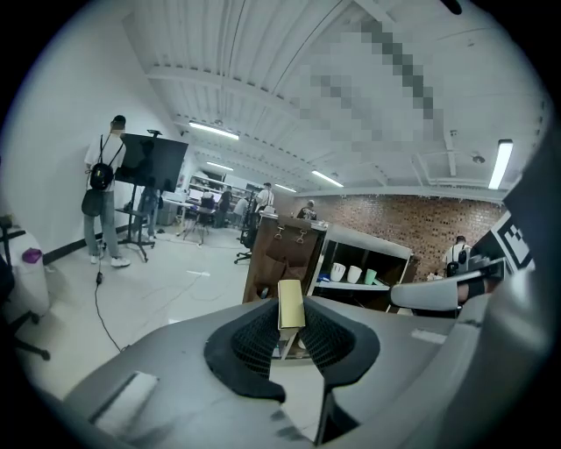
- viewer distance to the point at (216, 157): 4.17 meters
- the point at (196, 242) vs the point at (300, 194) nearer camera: the point at (196, 242)
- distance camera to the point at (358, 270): 0.71 meters
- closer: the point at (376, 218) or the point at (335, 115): the point at (335, 115)
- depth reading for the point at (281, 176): 4.68 meters
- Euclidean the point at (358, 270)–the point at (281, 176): 4.50 meters
